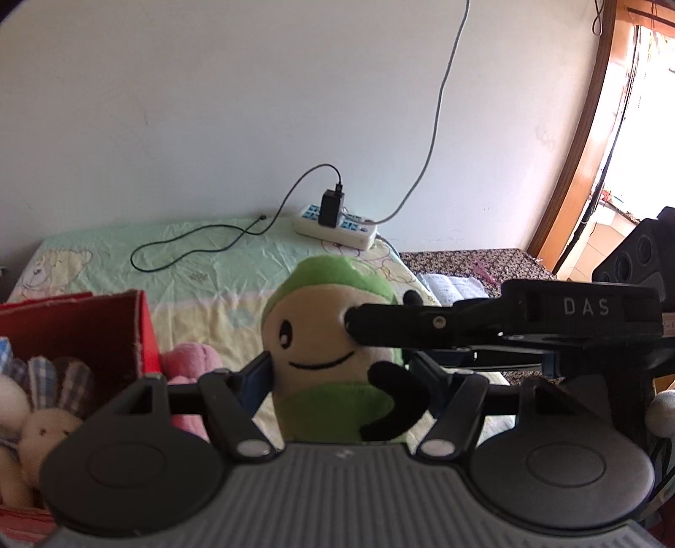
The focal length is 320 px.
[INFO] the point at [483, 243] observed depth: 1087 millimeters
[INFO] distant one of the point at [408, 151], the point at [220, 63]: the point at [408, 151]
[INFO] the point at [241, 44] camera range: 425 millimeters
